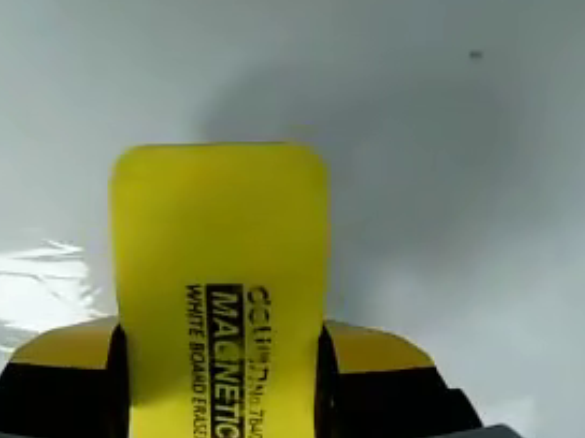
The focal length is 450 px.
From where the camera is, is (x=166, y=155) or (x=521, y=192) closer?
(x=166, y=155)

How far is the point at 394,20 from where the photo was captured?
15.6 cm

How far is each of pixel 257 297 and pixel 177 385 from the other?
1.13 inches

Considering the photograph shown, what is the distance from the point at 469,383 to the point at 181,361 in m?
0.139

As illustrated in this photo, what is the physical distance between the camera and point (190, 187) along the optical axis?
9.4 cm

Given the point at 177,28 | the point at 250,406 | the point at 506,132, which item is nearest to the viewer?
the point at 250,406

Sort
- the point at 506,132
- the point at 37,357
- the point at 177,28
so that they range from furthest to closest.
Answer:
the point at 506,132
the point at 177,28
the point at 37,357

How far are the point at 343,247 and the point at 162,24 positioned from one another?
0.104m

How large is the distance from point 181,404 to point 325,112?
107 mm

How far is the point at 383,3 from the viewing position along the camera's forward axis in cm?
15.5

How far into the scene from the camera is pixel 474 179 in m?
0.169

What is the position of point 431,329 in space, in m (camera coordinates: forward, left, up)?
(0.175, -0.057, -0.046)

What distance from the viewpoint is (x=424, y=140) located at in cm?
16.4

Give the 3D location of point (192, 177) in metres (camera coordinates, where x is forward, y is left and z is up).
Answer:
(0.094, 0.021, 0.009)

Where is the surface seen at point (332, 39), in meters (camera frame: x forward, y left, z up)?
(0.154, -0.016, 0.064)

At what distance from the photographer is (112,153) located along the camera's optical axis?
5.92 inches

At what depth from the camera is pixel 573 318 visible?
0.187 meters

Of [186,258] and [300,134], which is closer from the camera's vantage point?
[186,258]

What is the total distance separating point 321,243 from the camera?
100mm

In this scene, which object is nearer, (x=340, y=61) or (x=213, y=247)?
(x=213, y=247)

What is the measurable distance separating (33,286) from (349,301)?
0.120 meters

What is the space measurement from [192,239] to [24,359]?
1.77 inches

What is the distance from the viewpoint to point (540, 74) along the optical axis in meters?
0.167
